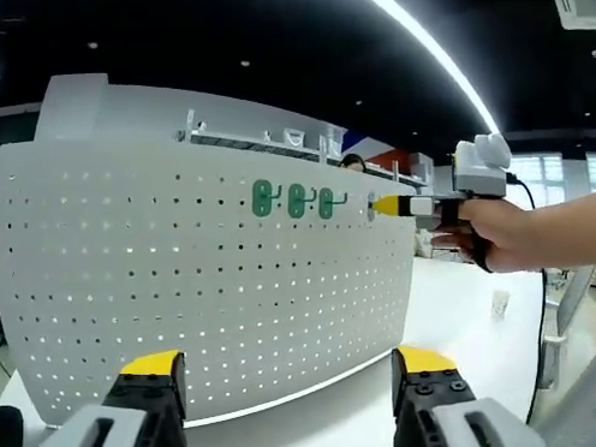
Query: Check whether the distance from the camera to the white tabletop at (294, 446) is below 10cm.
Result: no
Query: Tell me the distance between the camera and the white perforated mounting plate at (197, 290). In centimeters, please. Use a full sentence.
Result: From the lens, the white perforated mounting plate at (197, 290) is about 26.4cm away.
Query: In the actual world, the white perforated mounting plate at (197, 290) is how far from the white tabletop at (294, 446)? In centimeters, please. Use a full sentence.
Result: Going straight from the white perforated mounting plate at (197, 290) to the white tabletop at (294, 446) covers 24.4cm.
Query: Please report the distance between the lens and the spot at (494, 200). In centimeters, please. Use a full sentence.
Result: The range from the camera to the spot at (494, 200) is 22.6cm.
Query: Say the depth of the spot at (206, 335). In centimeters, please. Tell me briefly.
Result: The spot at (206, 335) appears at a camera distance of 26.9cm.
